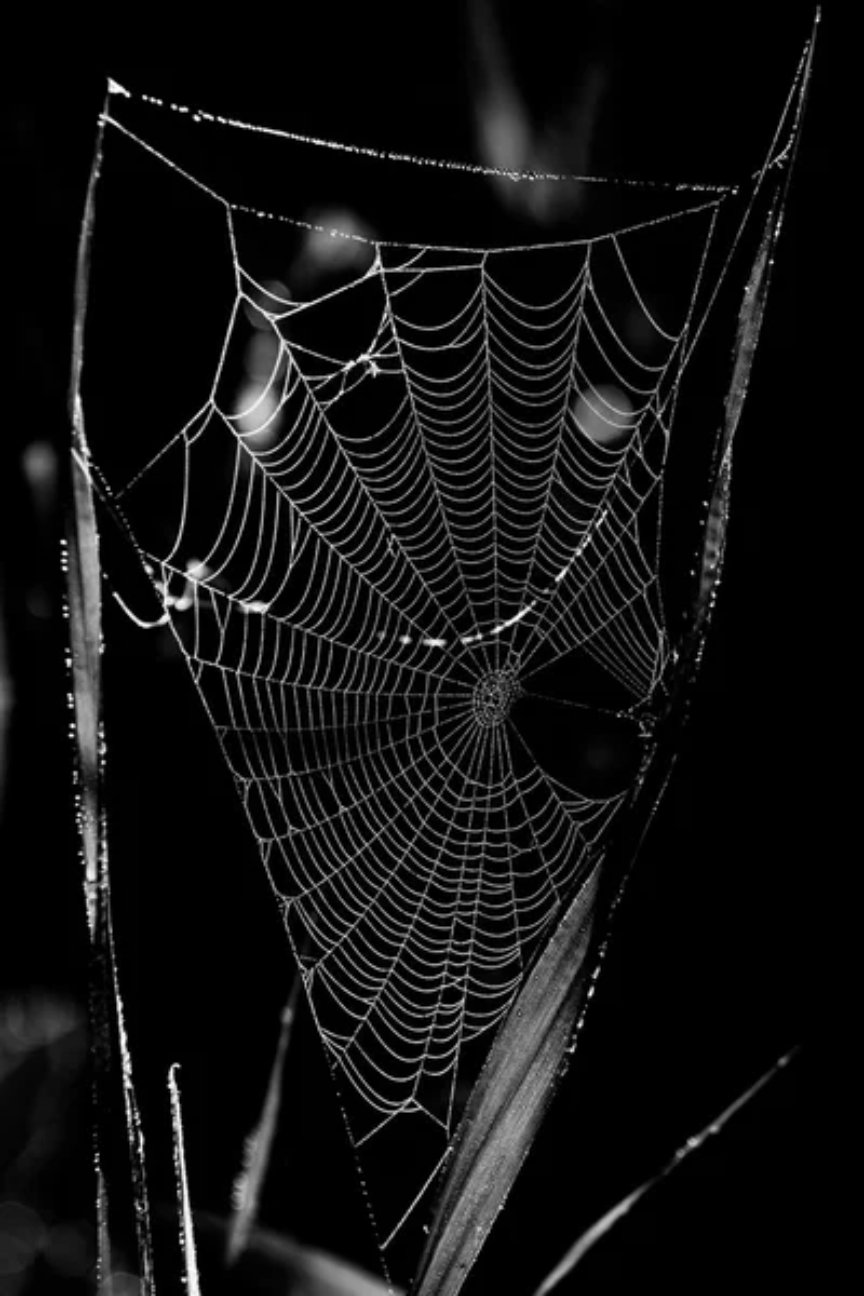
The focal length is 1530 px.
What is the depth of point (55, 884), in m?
0.450
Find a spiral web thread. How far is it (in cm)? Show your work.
Location: (424, 608)
Edge pixels: (363, 1135), (467, 253)
Size in the image = sqrt((467 - 363)^2 + (1135 - 253)^2) = 888 px
Physical size ≈ 25.6 cm
Distance from the camera = focal length * physical size / size in the image = 1530 * 25.6 / 888 = 44.1 cm
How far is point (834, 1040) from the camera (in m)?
0.433
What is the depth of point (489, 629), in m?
0.466
